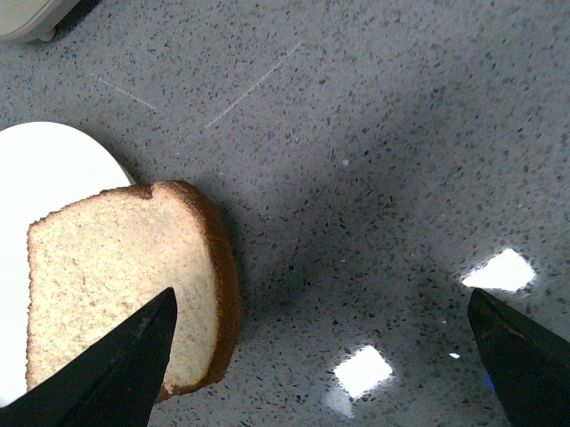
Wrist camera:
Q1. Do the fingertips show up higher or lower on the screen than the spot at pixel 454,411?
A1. higher

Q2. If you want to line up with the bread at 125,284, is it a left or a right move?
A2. left

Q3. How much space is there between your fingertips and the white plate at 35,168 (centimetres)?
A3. 20.7

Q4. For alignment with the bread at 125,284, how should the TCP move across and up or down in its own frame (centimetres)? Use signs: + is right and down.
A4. (-8.0, 3.6)

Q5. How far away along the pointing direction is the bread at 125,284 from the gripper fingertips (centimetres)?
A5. 4.6

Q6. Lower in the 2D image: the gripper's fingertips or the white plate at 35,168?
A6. the gripper's fingertips

